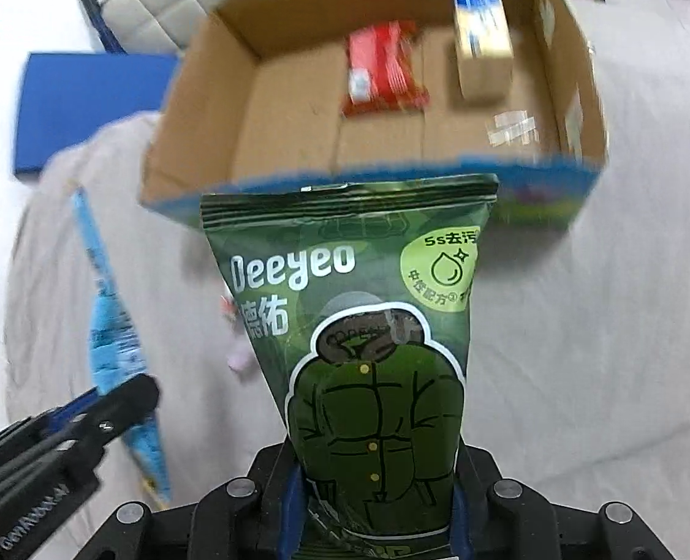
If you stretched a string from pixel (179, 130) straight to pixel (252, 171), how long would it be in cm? 8.8 centimetres.
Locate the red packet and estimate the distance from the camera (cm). (382, 67), 29.9 centimetres
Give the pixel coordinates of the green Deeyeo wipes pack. (364, 332)
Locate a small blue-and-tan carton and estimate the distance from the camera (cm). (480, 42), 22.2 centimetres
